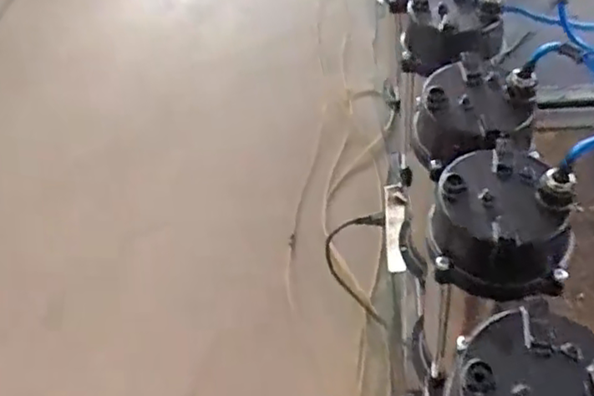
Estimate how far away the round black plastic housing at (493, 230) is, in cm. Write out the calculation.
Endpoints: (501, 138), (501, 301)
True size ≈ 14.4 cm
Size in pixels = 301 − 138 = 163 px
Focal length ≈ 650 px
Depth = focal length × true size ÷ size in pixels = 650 × 14.4 ÷ 163 = 57.4 cm
